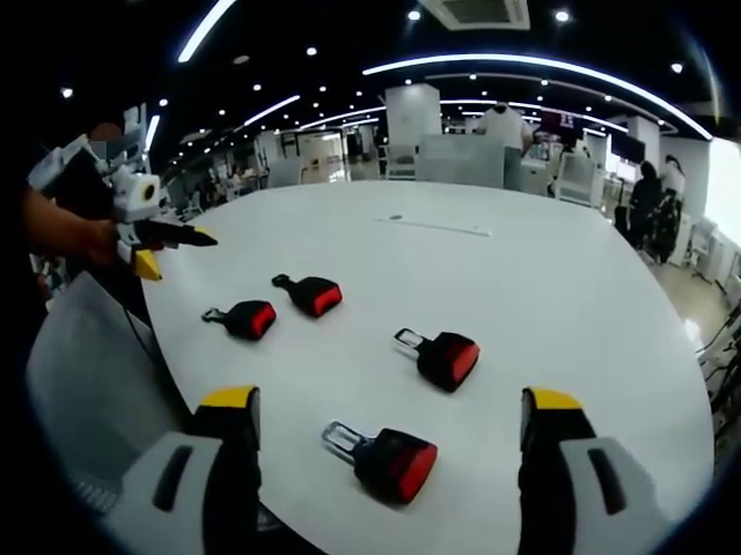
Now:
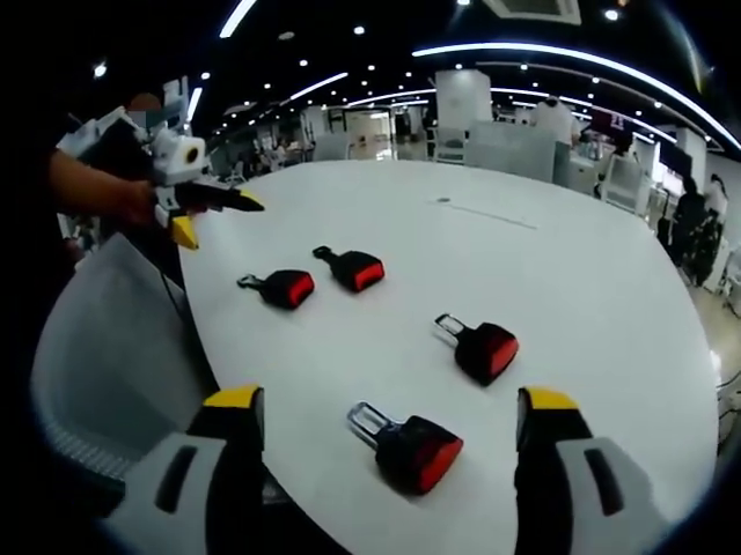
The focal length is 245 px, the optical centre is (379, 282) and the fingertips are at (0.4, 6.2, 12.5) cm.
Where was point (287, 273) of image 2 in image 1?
[249, 304]
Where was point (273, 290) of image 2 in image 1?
[236, 323]
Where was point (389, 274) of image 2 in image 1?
[346, 297]
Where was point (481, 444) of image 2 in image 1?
[454, 447]
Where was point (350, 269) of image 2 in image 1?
[309, 295]
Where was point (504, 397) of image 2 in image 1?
[470, 401]
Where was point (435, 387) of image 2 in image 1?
[402, 399]
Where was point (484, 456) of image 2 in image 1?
[460, 459]
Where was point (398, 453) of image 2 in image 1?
[375, 466]
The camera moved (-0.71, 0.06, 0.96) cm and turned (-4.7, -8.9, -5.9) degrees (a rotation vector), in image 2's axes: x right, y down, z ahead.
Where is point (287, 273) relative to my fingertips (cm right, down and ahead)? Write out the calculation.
Match in image 1: (249, 304)
Lens distortion: small
Corrected for the turn = (249, 304) rotated by (4.7, 8.9, 5.9) degrees = (294, 272)
Shift in x = 294 - 287 = 7 px, too small to triangulate
Depth by eye: about 32.1 cm
Right of the camera: about -12.6 cm
Down from the camera: about -1.2 cm
From the fingertips = (right, down, depth) - fingertips = (-12.6, -1.2, 32.1) - (0.4, 6.2, 12.5) = (-13.0, -7.4, 19.6) cm
If I closed now, would that point be between the fingertips? no
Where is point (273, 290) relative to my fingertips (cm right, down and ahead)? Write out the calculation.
Match in image 1: (236, 323)
Lens distortion: too large to triangulate
Depth by eye: about 29.7 cm
Right of the camera: about -13.7 cm
Down from the camera: about 1.1 cm
From the fingertips = (right, down, depth) - fingertips = (-13.7, 1.1, 29.7) - (0.4, 6.2, 12.5) = (-14.1, -5.1, 17.2) cm
If I closed now, would that point be between the fingertips? no
